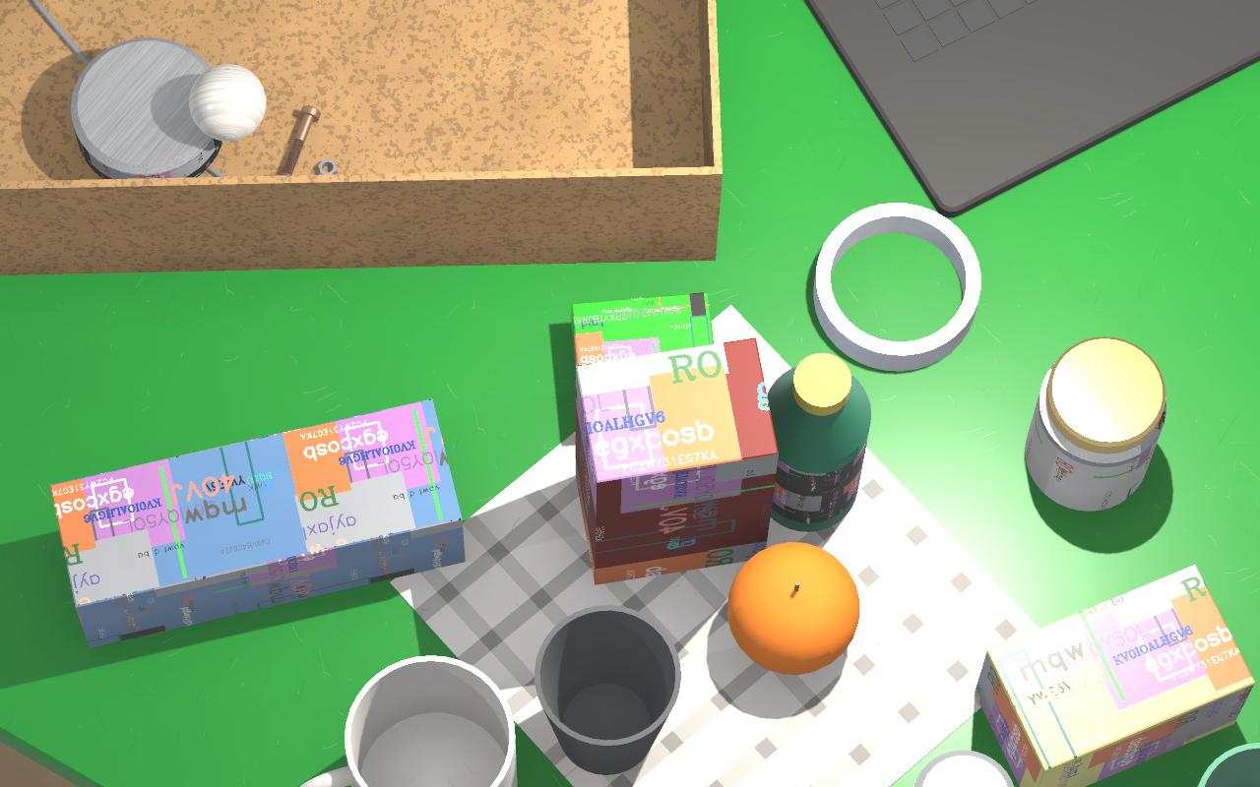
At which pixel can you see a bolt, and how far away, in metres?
(300, 137), 2.402 metres

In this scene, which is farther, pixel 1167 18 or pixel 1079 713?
pixel 1167 18

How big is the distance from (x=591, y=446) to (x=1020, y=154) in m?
0.373

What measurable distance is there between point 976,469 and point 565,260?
26.0 centimetres

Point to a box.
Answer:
(1114,684)

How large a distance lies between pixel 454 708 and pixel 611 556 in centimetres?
11.8

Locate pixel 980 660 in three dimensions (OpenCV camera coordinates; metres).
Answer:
(0.191, 0.146, 2.307)

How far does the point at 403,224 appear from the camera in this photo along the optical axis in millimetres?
2331

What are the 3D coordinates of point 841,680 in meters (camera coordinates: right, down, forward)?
(0.115, 0.156, 2.302)

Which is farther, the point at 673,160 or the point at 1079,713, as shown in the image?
the point at 673,160

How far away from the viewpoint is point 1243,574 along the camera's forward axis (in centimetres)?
232.8

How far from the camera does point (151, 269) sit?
7.806 ft

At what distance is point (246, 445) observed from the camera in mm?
2270

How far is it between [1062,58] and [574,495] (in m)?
0.383

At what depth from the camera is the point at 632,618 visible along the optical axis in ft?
7.272

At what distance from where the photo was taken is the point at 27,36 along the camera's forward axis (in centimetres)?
243.2

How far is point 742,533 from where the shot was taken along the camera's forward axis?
228.0 cm

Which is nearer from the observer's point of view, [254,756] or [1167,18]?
[254,756]

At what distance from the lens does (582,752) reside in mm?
2223
